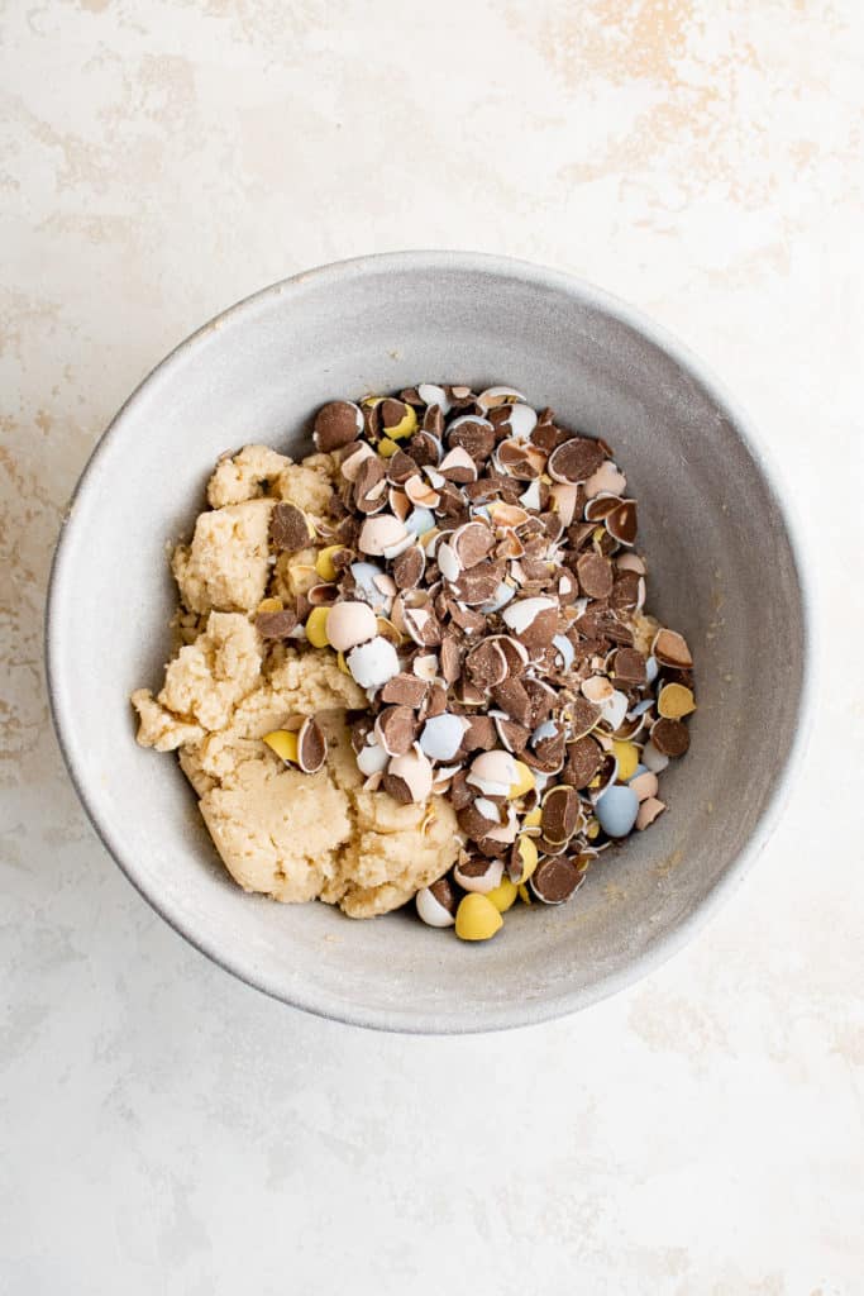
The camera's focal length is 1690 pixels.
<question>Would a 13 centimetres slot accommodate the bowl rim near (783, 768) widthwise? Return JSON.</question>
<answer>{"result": false}</answer>
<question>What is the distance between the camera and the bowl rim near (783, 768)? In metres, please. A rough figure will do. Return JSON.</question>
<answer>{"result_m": 0.53}</answer>
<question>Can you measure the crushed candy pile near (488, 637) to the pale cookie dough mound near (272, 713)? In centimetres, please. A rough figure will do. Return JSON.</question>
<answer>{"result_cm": 7}</answer>
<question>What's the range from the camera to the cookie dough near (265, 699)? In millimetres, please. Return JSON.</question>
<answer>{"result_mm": 540}</answer>
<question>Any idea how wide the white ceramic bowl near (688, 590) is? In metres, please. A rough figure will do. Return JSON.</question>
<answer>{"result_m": 0.25}</answer>
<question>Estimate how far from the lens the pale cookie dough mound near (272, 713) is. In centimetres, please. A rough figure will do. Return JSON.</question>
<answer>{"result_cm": 54}</answer>
